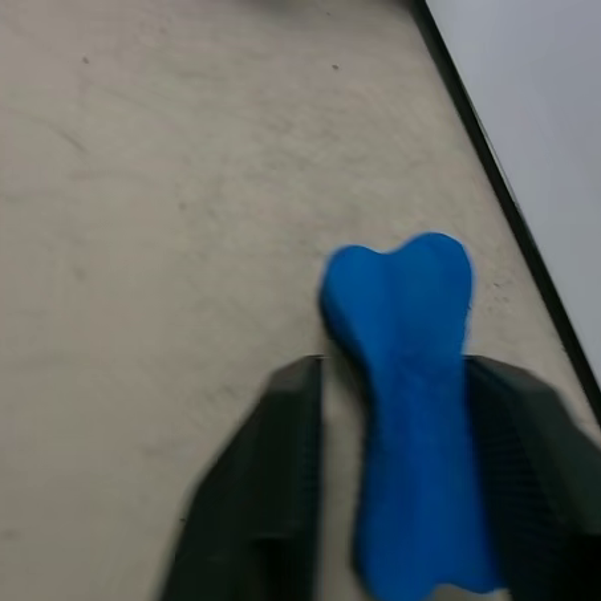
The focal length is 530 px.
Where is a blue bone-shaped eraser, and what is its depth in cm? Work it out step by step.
Location: (407, 410)
Edges: (391, 253), (438, 584)
Size in the image = √((438 − 391)² + (584 − 253)²) = 334 px
Real size ≈ 6.4 cm
Depth = focal length × real size / size in the image = 530 × 6.4 / 334 = 10.2 cm
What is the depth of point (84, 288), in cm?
10.2
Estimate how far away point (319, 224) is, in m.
0.137
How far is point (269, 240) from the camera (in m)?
0.128
